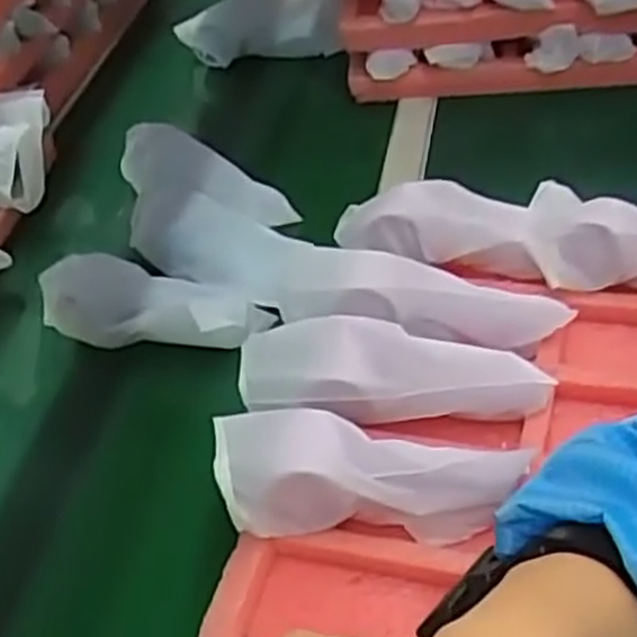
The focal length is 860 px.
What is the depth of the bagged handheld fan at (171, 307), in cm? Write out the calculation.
Edge pixels: (48, 269), (267, 329)
Actual size ≈ 18.7 cm
Size in pixels = √((267 − 48)² + (329 − 269)²) = 227 px
Distance = focal length × actual size ÷ size in pixels = 860 × 18.7 ÷ 227 = 70.8 cm
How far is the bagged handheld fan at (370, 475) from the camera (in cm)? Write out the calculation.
Edge pixels: (213, 465), (527, 475)
Actual size ≈ 19.6 cm
Size in pixels = √((527 − 213)² + (475 − 465)²) = 314 px
Distance = focal length × actual size ÷ size in pixels = 860 × 19.6 ÷ 314 = 53.7 cm
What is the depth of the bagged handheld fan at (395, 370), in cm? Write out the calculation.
Edge pixels: (240, 356), (553, 394)
Actual size ≈ 21.4 cm
Size in pixels = √((553 − 240)² + (394 − 356)²) = 315 px
Distance = focal length × actual size ÷ size in pixels = 860 × 21.4 ÷ 315 = 58.4 cm
